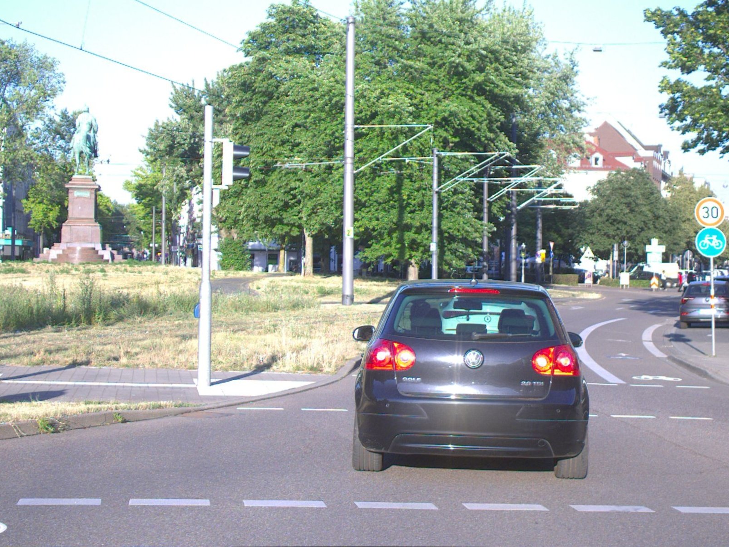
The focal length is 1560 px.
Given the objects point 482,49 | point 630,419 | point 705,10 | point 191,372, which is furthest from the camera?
point 482,49

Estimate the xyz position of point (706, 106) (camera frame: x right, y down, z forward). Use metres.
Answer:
(9.14, -4.43, 41.83)

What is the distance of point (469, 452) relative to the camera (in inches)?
419

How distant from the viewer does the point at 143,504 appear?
31.4ft

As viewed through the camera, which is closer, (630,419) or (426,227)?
(630,419)

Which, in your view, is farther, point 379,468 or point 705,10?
point 705,10

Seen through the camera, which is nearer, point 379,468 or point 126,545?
point 126,545

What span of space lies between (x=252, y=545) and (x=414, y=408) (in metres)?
2.48

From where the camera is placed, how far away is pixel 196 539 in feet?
27.9

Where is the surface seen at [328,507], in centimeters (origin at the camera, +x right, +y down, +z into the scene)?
(-23, 145, 977)

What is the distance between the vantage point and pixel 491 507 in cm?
1005

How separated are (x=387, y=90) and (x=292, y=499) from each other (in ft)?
218

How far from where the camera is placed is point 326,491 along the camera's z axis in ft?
34.5

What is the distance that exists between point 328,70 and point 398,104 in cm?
609

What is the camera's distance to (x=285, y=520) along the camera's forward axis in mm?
9242

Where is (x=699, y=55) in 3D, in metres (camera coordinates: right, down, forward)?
(8.67, -5.60, 40.55)

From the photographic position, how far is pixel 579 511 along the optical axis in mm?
10112

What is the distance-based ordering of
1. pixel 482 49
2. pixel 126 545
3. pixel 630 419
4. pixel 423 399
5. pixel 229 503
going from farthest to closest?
pixel 482 49 → pixel 630 419 → pixel 423 399 → pixel 229 503 → pixel 126 545

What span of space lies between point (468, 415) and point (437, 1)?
6830 cm

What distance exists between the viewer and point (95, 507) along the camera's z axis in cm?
951

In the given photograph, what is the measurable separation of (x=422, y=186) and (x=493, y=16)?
9.36m

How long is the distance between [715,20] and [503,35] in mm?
35076

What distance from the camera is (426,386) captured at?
10.7m
